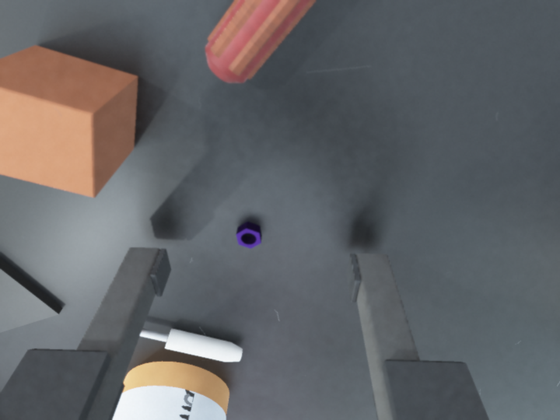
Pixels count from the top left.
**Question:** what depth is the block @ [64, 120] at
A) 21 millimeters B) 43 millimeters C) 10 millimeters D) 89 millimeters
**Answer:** D)

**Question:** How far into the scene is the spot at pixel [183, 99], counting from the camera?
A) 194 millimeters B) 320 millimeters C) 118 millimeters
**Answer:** C)

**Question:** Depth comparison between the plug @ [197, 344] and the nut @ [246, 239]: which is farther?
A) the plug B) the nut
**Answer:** A)

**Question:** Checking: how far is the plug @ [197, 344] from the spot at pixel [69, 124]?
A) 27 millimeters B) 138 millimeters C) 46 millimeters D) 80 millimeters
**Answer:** B)

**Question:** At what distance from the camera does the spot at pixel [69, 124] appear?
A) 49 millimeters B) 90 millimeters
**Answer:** B)

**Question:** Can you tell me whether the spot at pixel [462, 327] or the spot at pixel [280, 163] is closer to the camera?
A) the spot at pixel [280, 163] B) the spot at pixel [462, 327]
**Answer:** A)

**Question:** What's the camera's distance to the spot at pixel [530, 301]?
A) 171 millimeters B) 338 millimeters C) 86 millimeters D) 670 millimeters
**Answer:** A)

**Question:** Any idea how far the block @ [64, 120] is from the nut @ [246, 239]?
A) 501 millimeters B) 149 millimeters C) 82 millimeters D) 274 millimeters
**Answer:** C)

